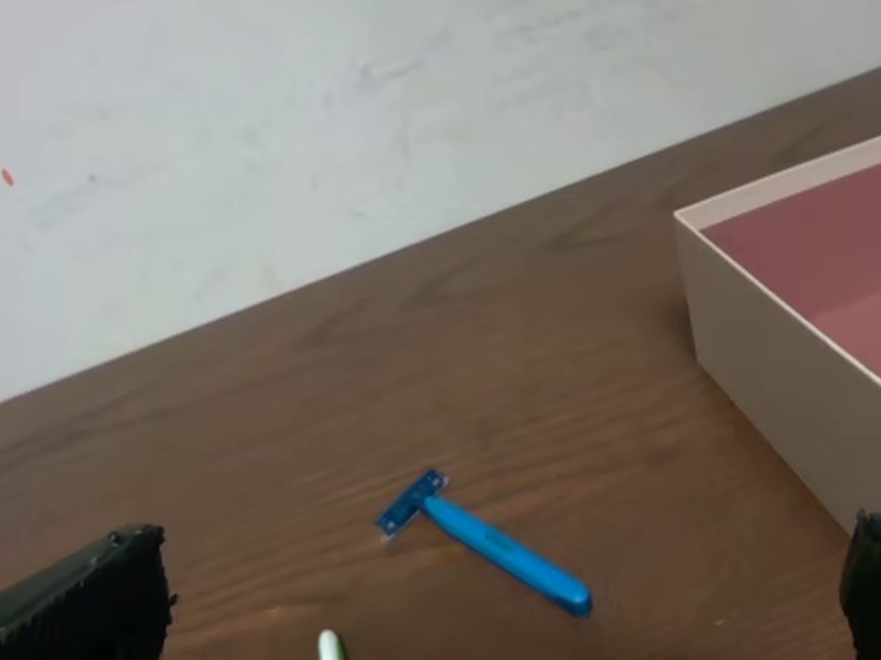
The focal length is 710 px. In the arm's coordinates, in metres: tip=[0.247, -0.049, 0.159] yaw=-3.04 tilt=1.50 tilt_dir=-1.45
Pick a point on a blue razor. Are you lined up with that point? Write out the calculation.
Blue razor: at (486, 540)
Where the gripper would land, going straight down: below the image
Offset right in the image ≈ -0.043 m
Offset up in the image ≈ 0.149 m
Image right, in the arm's axes = (cos(yaw), sin(yaw)) = (cos(-3.04), sin(-3.04)) = (-0.995, -0.101)
Image up, in the arm's axes = (-sin(yaw), cos(yaw)) = (0.101, -0.995)
Move = offset right × image right + offset up × image up = -0.043 × (-0.995, -0.101) + 0.149 × (0.101, -0.995) = (0.058, -0.144) m
Goal = tip + move = (0.247, -0.049) + (0.058, -0.144) = (0.305, -0.193) m
Distance to move = √(0.058² + (-0.144)²) = 0.155 m
Lined up (within 0.02 m)? 0.155 ≥ 0.02, so no
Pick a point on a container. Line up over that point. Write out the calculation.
Container: at (836, 383)
Where the gripper would land, going straight down: below the image
Offset right in the image ≈ 0.099 m
Offset up in the image ≈ 0.132 m
Image right, in the arm's axes = (cos(yaw), sin(yaw)) = (cos(-3.04), sin(-3.04)) = (-0.995, -0.101)
Image up, in the arm's axes = (-sin(yaw), cos(yaw)) = (0.101, -0.995)
Move = offset right × image right + offset up × image up = 0.099 × (-0.995, -0.101) + 0.132 × (0.101, -0.995) = (-0.085, -0.141) m
Goal = tip + move = (0.247, -0.049) + (-0.085, -0.141) = (0.162, -0.190) m
Distance to move = √((-0.085)² + (-0.141)²) = 0.165 m
Lined up already (within 0.02 m)? 0.165 ≥ 0.02, so no
